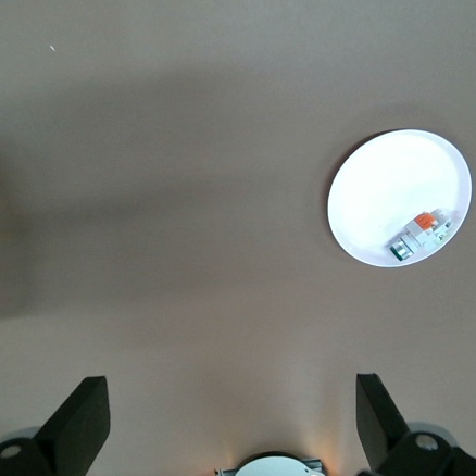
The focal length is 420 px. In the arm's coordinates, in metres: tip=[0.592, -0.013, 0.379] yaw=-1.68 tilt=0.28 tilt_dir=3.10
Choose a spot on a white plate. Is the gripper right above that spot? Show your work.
White plate: pixel (403, 174)
Spot straight below the gripper: (241, 157)
Offset right in the image ≈ 0.204 m
Offset up in the image ≈ -0.025 m
Image right, in the arm's axes = (cos(yaw), sin(yaw)) = (cos(-1.68), sin(-1.68)) = (-0.109, -0.994)
Image up, in the arm's axes = (-sin(yaw), cos(yaw)) = (0.994, -0.109)
Move = offset right × image right + offset up × image up = 0.204 × (-0.109, -0.994) + (-0.025) × (0.994, -0.109) = (-0.047, -0.200) m
New position = tip + move = (0.592, -0.013) + (-0.047, -0.200) = (0.545, -0.213) m
Distance to move = √((-0.047)² + (-0.200)²) = 0.205 m
Lined up (within 0.02 m)? 0.205 ≥ 0.02, so no
